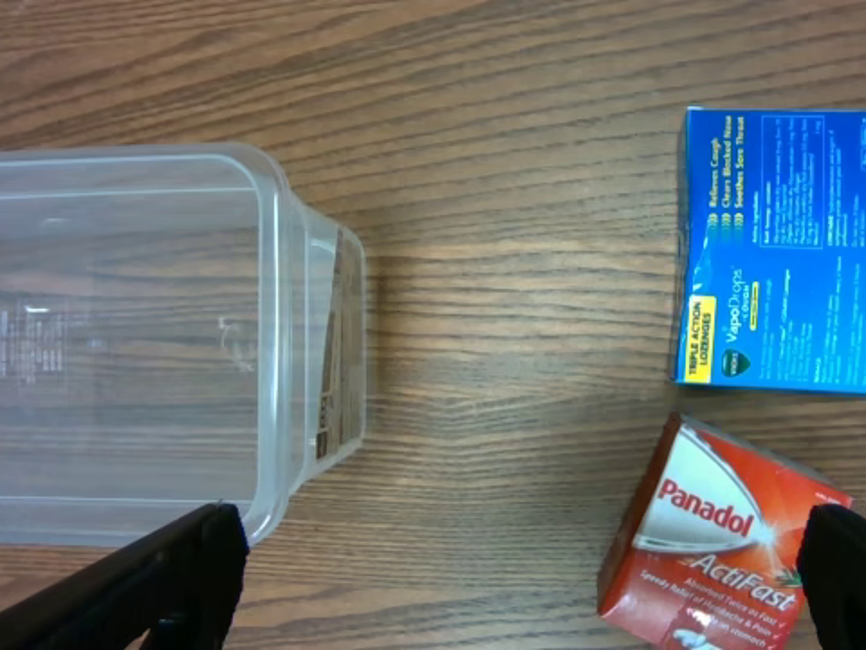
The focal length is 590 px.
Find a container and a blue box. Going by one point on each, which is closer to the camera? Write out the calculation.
Container: at (156, 380), depth ≈ 30.2 cm
Blue box: at (791, 170), depth ≈ 23.0 cm
Depths: 23.0 < 30.2
Closer: blue box
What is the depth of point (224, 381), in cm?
29.6
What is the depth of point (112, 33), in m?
0.31
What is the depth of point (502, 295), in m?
0.28
